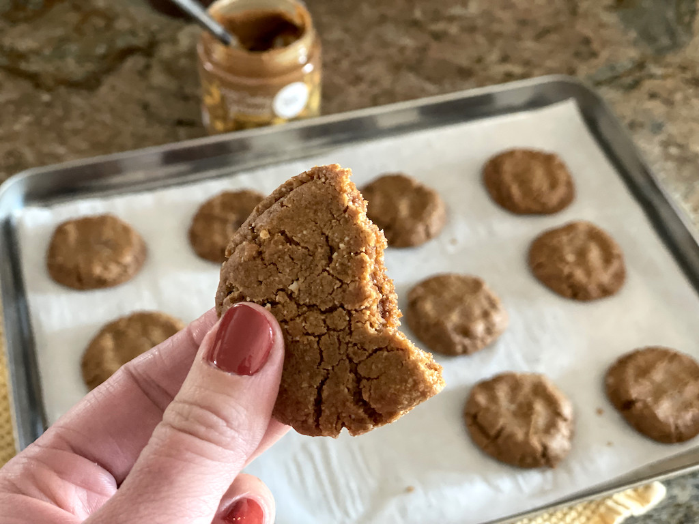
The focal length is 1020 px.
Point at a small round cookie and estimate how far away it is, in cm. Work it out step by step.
Position in the image: (521, 419)
Endpoints: (467, 399), (570, 439)
Span in the image = √((570 − 467)² + (439 − 399)²) = 110 px
True span ≈ 6.0 cm
Depth = focal length × true span / span in the image = 1020 × 6.0 / 110 = 55.6 cm
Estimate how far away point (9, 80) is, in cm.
74.3
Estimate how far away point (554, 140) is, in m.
0.70
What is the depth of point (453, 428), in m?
0.56
